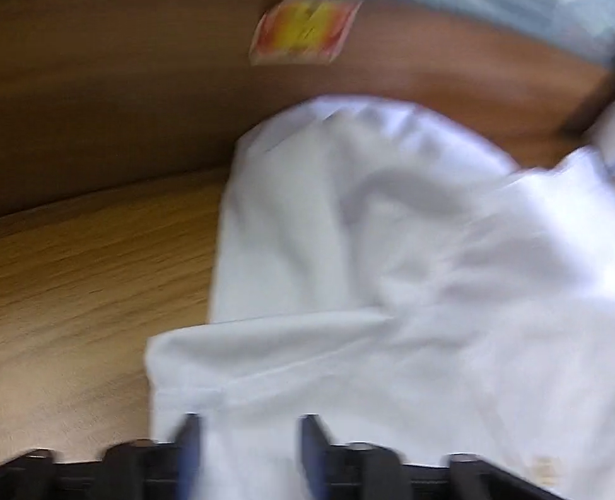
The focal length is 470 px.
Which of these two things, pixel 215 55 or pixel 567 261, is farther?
pixel 567 261

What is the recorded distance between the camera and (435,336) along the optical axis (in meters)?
0.24

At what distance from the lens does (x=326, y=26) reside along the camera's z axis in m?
0.26

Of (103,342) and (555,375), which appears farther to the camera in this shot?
(555,375)

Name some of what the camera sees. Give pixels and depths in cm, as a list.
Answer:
- wooden wall panel (5,91): 17.9 cm
- red-and-yellow sticker (302,28): 25.4 cm

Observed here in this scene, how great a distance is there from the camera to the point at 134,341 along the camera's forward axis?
0.684 feet

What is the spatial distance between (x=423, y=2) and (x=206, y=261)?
0.736 feet

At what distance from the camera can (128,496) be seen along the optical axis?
6.9 cm

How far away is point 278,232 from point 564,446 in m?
0.22

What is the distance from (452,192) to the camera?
0.26 meters

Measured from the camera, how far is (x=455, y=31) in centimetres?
32.1

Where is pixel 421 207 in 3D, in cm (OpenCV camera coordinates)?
(6.3, -2.4, 25.5)

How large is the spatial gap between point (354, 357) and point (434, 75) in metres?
0.25

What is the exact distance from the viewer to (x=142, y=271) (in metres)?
0.23

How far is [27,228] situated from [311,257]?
154 millimetres

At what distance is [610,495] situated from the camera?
0.23 m

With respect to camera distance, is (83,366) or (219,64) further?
(219,64)

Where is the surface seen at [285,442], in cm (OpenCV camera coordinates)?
(-0.8, 7.4, 17.0)
